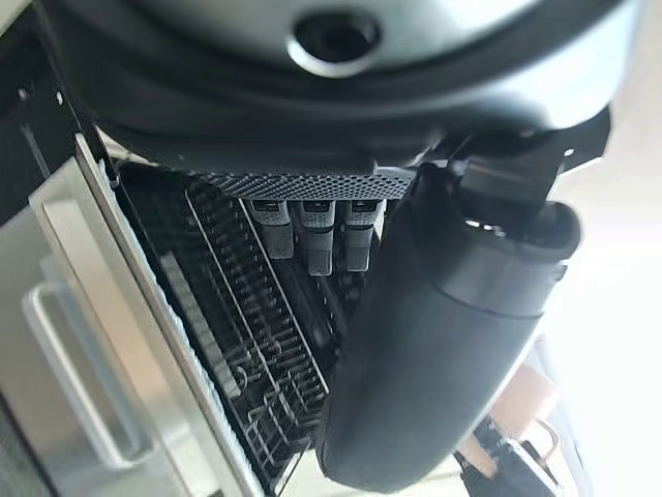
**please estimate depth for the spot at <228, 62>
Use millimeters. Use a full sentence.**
The distance between the lens and the spot at <228, 62> is 48mm.

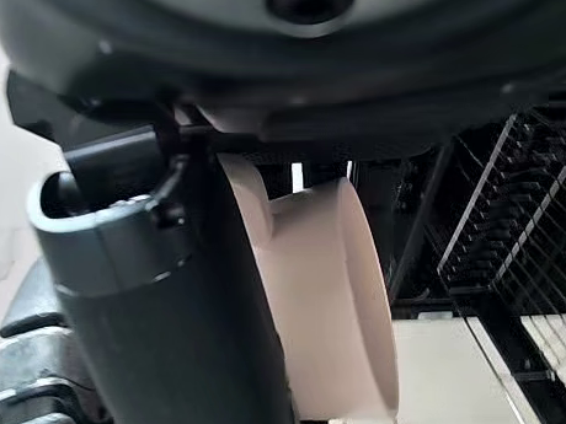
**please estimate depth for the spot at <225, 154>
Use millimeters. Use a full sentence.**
The distance between the lens and the spot at <225, 154> is 95mm.

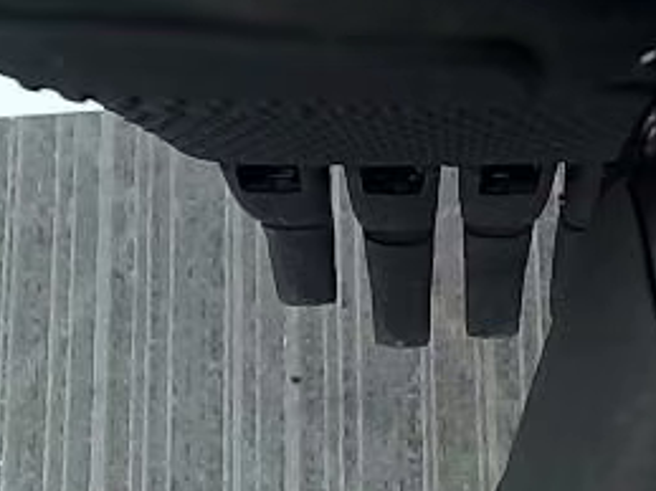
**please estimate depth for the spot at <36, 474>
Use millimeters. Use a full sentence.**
The distance between the lens and the spot at <36, 474> is 568mm.

